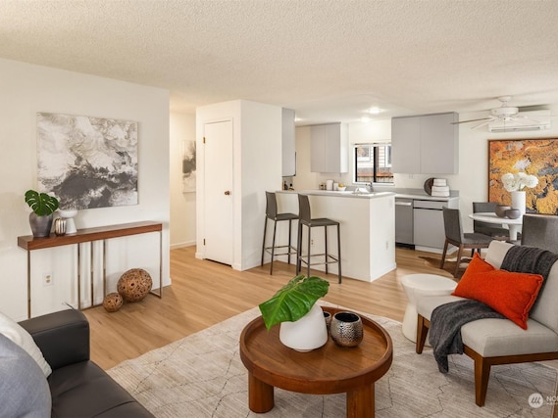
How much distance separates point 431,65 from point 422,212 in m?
3.29

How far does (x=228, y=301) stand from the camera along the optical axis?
3888 mm

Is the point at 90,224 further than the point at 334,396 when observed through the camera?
Yes

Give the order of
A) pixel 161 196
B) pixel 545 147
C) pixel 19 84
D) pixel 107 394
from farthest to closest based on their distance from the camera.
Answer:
pixel 545 147 > pixel 161 196 > pixel 19 84 > pixel 107 394

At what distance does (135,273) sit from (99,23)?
2.35m

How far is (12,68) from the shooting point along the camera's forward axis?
128 inches

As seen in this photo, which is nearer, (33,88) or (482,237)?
(33,88)

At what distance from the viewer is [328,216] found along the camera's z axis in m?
4.86

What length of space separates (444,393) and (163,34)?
9.79 feet

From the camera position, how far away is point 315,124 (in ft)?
24.9

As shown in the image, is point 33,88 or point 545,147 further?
point 545,147

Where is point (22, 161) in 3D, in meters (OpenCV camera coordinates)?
(-2.27, -0.42, 3.34)

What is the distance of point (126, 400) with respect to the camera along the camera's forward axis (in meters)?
1.55

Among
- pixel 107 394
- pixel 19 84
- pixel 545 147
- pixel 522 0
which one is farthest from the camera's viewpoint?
pixel 545 147

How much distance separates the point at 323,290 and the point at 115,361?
169cm

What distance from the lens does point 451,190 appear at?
6.27 metres

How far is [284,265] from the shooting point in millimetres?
5289

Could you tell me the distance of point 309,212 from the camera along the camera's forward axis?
4465 millimetres

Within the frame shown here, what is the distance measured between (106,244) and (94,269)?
277 millimetres

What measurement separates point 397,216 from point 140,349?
15.9ft

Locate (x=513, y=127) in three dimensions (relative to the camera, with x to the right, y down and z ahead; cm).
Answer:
(351, -122, 550)

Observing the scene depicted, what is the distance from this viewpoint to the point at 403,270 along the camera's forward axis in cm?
492

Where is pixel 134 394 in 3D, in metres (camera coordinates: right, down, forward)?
(-0.87, 1.13, 2.28)
